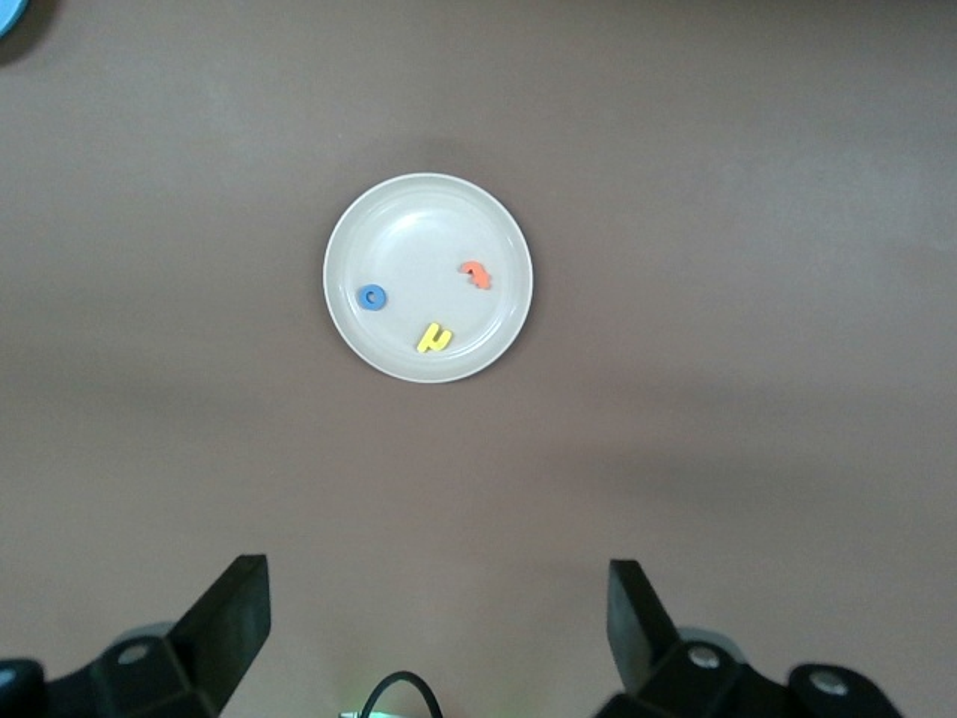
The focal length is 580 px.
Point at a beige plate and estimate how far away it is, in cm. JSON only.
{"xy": [420, 231], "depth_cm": 56.1}
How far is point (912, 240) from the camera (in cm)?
56.4
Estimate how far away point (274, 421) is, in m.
0.61
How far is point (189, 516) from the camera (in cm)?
63.5
